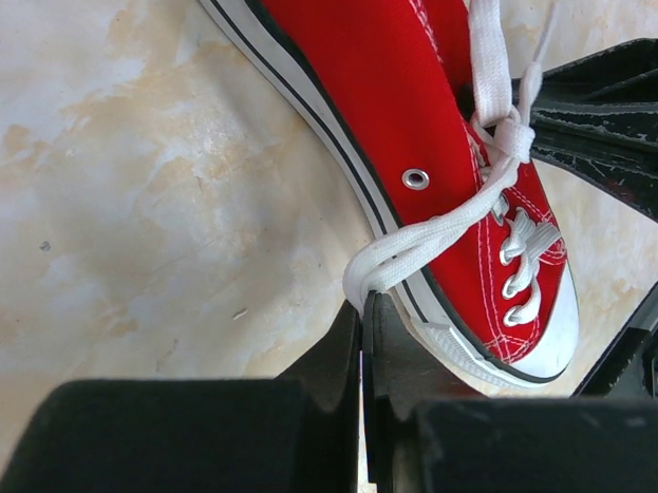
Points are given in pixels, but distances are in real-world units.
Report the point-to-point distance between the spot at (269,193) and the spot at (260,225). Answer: A straight line from the spot at (269,193) to the spot at (260,225) would be 0.011 m long.
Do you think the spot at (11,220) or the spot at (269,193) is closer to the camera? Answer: Of the spot at (11,220) and the spot at (269,193), the one in front from the camera's view is the spot at (11,220).
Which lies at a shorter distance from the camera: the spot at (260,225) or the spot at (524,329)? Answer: Weighing the spot at (260,225) against the spot at (524,329) for camera distance, the nearer is the spot at (260,225).
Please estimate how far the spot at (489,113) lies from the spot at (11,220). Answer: The distance of the spot at (489,113) from the spot at (11,220) is about 0.131 m.
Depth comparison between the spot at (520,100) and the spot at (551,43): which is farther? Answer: Between the spot at (520,100) and the spot at (551,43), the one lying at greater depth is the spot at (551,43).
